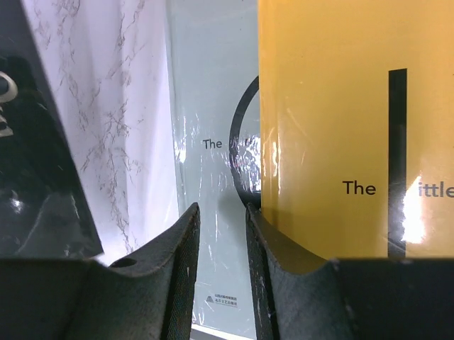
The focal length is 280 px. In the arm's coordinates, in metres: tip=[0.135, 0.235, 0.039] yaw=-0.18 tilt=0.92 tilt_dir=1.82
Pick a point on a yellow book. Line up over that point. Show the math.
Yellow book: pixel (357, 72)
Going straight down, the gripper lands at: (233, 205)
Gap right in the image ≈ 0.066 m
Gap up in the image ≈ 0.064 m
Image right, in the arm's axes = (cos(yaw), sin(yaw)) = (cos(-0.18), sin(-0.18)) = (0.984, -0.179)
Image up, in the arm's axes = (-sin(yaw), cos(yaw)) = (0.179, 0.984)
Move = gap right × image right + gap up × image up = 0.066 × (0.984, -0.179) + 0.064 × (0.179, 0.984) = (0.076, 0.051) m
New position = tip + move = (0.135, 0.235) + (0.076, 0.051) = (0.211, 0.286) m
Length of the move = √(0.076² + 0.051²) = 0.092 m
Already lined up (within 0.02 m)? 0.092 ≥ 0.02, so no
